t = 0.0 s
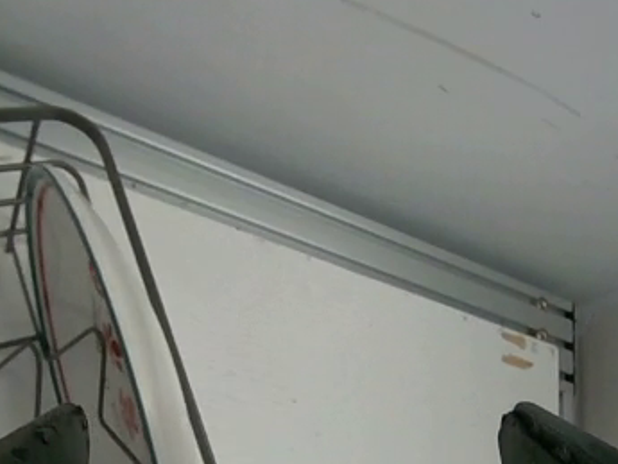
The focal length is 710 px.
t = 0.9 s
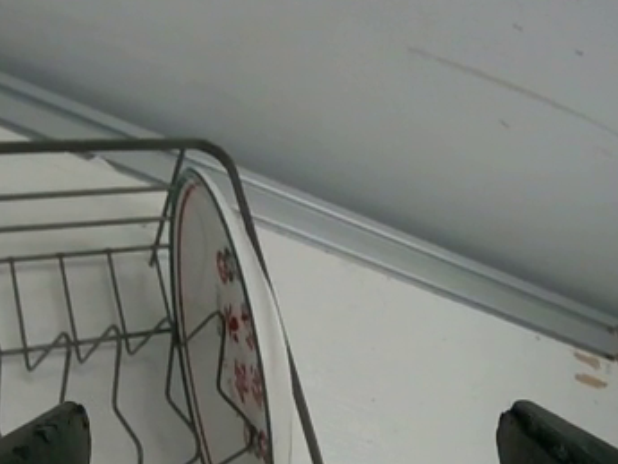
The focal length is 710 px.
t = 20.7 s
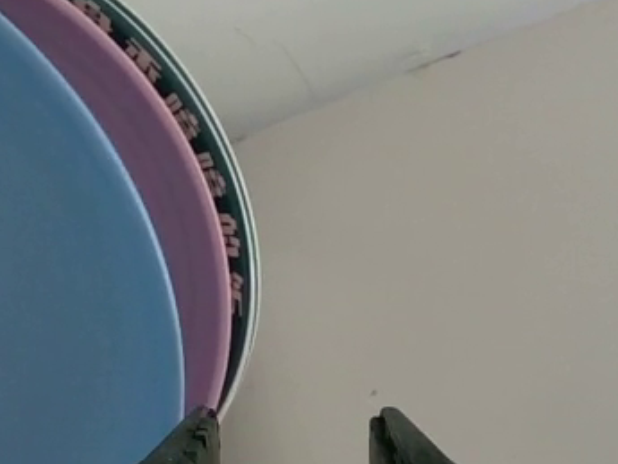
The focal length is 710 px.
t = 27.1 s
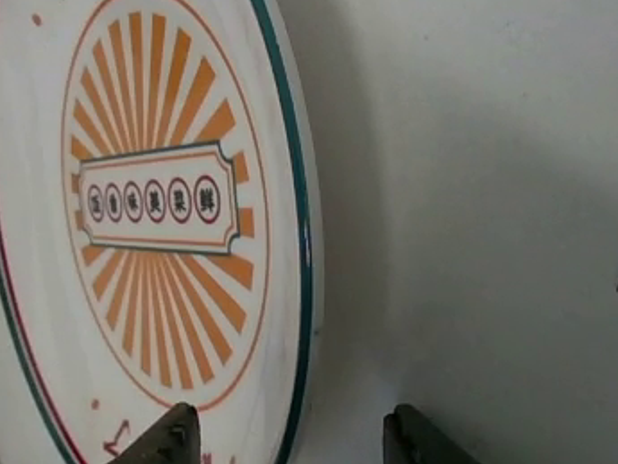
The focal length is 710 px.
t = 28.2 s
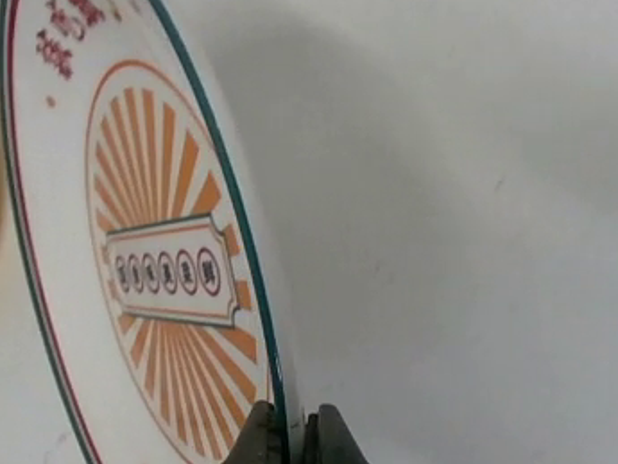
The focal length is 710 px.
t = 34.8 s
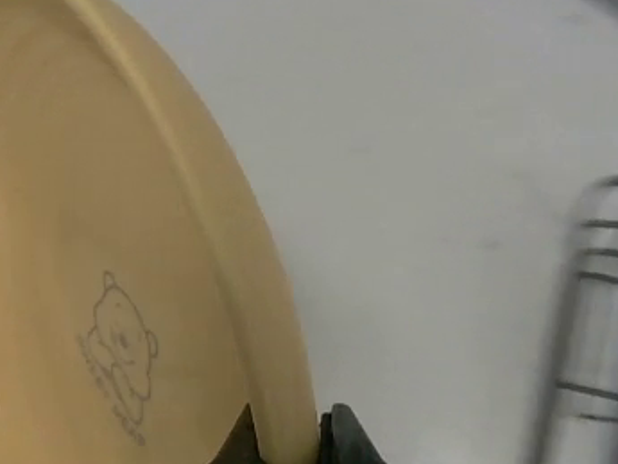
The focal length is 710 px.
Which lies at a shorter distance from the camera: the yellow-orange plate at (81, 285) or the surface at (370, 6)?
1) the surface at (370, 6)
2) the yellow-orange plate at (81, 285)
2
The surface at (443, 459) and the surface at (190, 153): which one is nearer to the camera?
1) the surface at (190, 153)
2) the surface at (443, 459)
1
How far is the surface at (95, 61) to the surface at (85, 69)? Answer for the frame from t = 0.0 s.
1.0 cm.
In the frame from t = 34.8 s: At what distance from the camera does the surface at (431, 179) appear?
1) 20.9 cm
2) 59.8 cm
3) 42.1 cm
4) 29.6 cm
3
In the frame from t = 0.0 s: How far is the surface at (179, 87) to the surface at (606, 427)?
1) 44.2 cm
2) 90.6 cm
1
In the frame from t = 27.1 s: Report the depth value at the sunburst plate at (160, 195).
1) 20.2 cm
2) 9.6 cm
1
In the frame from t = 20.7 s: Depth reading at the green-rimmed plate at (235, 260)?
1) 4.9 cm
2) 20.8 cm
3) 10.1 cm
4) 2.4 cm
2
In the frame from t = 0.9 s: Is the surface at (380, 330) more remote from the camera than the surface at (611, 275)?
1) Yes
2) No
2
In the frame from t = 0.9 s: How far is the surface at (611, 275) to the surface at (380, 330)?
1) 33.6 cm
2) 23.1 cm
2
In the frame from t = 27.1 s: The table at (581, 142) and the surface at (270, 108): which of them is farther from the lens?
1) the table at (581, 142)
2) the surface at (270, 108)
2
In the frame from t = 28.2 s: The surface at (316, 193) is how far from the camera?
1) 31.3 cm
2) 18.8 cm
1
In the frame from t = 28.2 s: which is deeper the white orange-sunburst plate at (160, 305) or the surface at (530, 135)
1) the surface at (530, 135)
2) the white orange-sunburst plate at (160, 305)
1
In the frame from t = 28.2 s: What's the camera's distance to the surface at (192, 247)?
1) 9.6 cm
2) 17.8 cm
2
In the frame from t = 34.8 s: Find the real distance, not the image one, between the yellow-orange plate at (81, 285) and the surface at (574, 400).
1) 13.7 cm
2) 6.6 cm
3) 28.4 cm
3
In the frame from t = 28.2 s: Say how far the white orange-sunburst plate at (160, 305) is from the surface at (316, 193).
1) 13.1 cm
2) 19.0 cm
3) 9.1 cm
1
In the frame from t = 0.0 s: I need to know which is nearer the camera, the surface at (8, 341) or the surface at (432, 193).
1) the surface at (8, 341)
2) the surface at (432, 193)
1
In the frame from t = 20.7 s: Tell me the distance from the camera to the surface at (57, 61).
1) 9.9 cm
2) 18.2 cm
2
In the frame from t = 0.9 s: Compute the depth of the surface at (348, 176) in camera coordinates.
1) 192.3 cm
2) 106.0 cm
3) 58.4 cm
3
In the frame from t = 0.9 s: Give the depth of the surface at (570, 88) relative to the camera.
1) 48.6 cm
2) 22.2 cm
1
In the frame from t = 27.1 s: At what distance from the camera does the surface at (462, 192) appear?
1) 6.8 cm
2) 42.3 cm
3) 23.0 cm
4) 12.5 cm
4
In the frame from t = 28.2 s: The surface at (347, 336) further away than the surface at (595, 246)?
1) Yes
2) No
1
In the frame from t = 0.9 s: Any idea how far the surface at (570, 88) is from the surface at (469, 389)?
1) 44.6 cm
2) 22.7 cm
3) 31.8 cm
2
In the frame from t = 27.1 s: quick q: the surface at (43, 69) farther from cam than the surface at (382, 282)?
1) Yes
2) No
1
